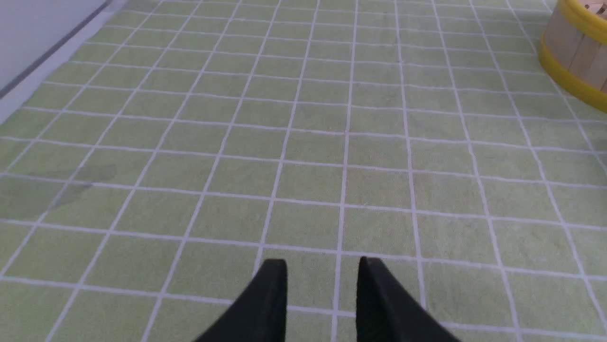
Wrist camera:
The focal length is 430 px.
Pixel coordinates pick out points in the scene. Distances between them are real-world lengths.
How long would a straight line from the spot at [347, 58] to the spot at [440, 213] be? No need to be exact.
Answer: 22 centimetres
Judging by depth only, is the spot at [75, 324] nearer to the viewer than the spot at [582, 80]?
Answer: yes
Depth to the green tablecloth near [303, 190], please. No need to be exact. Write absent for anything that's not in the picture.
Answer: 30 centimetres
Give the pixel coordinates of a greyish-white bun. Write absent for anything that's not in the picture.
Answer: absent
